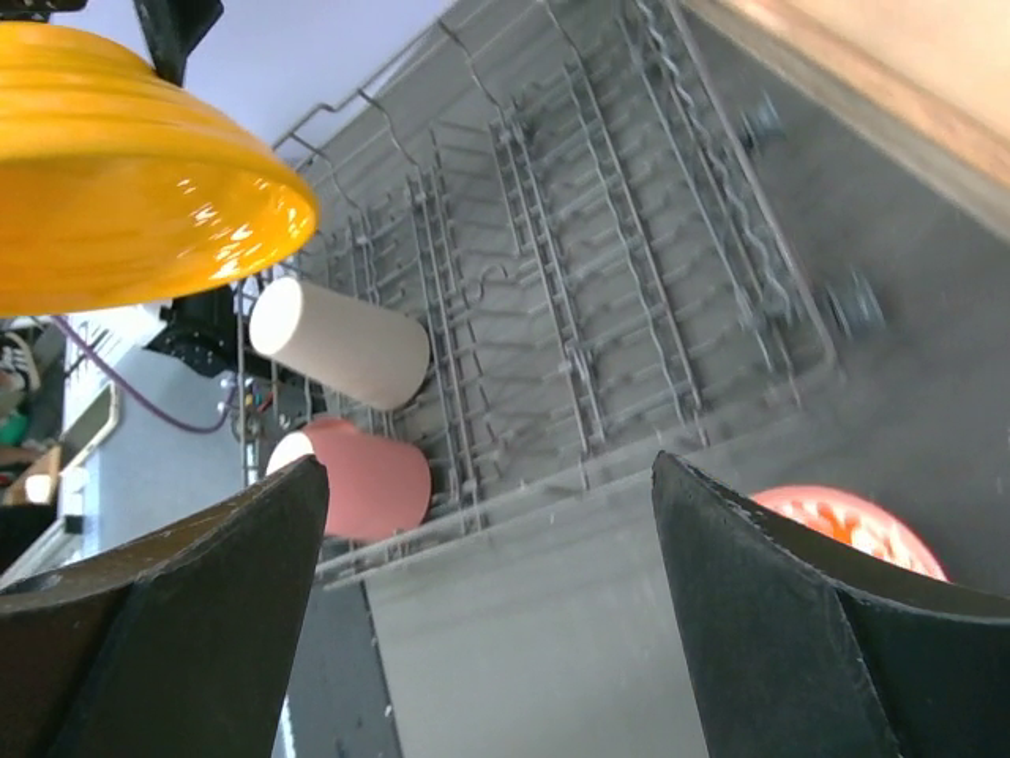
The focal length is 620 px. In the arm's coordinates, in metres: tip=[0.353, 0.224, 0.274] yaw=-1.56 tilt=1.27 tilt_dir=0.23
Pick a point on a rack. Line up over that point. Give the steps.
Rack: at (542, 190)
Going straight down, the gripper lands at: (753, 543)
Offset right in the image ≈ -0.131 m
Offset up in the image ≈ 0.291 m
Image right, in the arm's axes = (cos(yaw), sin(yaw)) = (cos(-1.56), sin(-1.56)) = (0.011, -1.000)
Image up, in the arm's axes = (-sin(yaw), cos(yaw)) = (1.000, 0.011)
Move = offset right × image right + offset up × image up = -0.131 × (0.011, -1.000) + 0.291 × (1.000, 0.011) = (0.290, 0.134) m
Goal = tip + move = (0.353, 0.224) + (0.290, 0.134) = (0.643, 0.358) m
Length of the move = √(0.290² + 0.134²) = 0.319 m
Lined up to begin with (within 0.02 m)? 0.319 ≥ 0.02, so no
